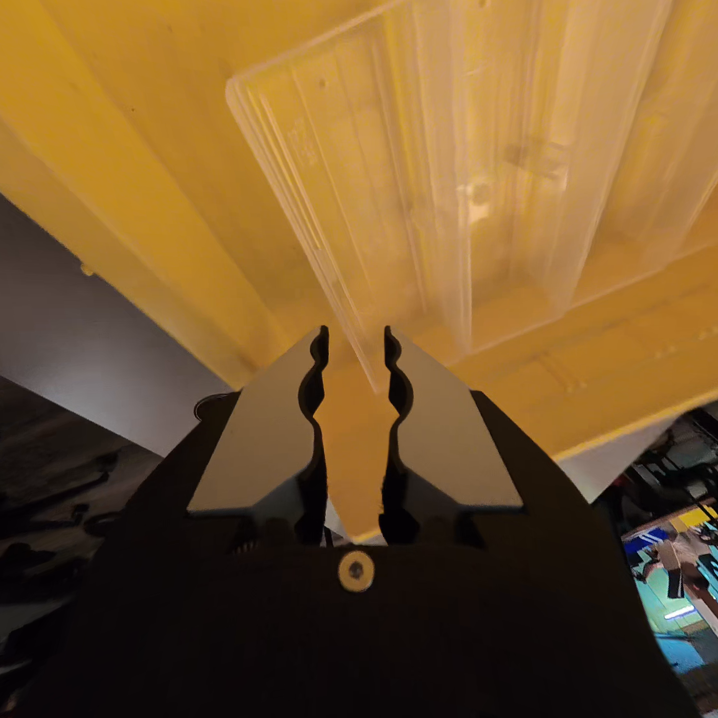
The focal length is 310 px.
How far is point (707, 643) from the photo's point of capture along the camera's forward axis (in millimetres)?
4091

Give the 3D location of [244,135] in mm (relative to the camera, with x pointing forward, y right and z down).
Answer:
(109, -41, -79)

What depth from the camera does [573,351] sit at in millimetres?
168

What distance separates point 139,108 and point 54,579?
1.581m

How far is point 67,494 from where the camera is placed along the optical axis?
3.824 feet

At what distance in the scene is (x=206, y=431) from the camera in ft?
0.267

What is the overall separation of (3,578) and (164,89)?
1536 millimetres

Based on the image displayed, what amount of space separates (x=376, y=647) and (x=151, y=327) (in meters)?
0.163

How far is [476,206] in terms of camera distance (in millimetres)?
152

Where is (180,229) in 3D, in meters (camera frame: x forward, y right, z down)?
(0.108, -0.062, -0.045)

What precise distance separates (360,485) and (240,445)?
10.5cm

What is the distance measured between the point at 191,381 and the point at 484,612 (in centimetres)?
18.5

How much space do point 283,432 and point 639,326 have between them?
193 millimetres

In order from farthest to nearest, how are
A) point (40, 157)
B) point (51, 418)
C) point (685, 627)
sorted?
point (685, 627), point (51, 418), point (40, 157)

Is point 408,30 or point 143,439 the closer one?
point 408,30

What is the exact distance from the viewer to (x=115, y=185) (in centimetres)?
8.3

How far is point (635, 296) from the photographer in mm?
172

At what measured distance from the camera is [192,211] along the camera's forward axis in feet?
0.395

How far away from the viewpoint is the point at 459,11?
0.331 feet

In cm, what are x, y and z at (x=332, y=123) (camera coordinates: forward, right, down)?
(11.4, -1.0, -8.7)

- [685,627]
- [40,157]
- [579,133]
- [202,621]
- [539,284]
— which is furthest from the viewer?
[685,627]

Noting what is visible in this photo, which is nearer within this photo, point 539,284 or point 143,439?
point 539,284

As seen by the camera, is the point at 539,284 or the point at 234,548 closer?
the point at 234,548
